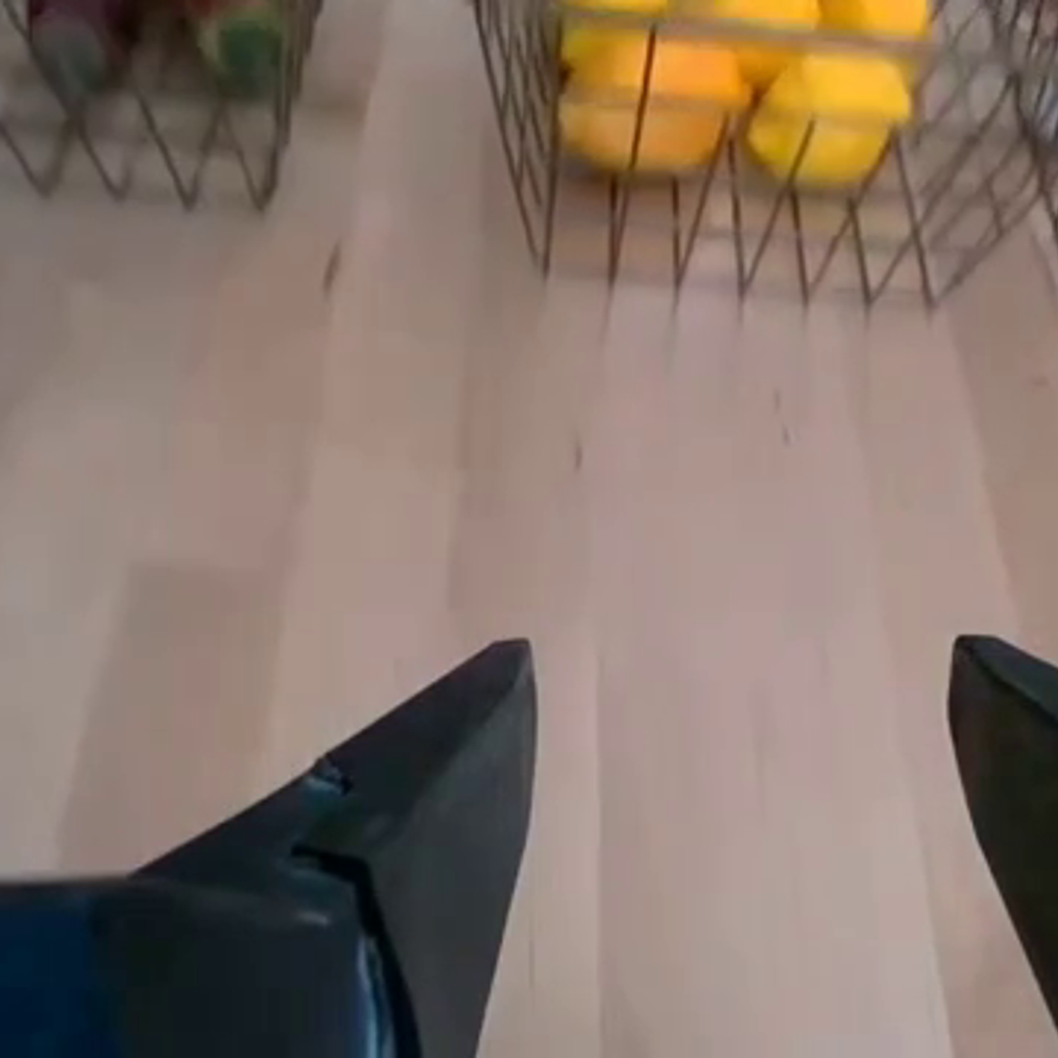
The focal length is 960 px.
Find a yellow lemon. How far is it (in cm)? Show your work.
Position in the image: (836, 92)
Opposite edges: (775, 78), (882, 152)
Size in pixels = √((882 − 775)² + (152 − 78)²) = 130 px
Actual size ≈ 5.2 cm
Distance = focal length × actual size / size in pixels = 960 × 5.2 / 130 = 38.4 cm
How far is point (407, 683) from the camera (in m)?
0.28
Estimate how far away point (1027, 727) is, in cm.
8.6
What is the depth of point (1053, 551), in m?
0.34
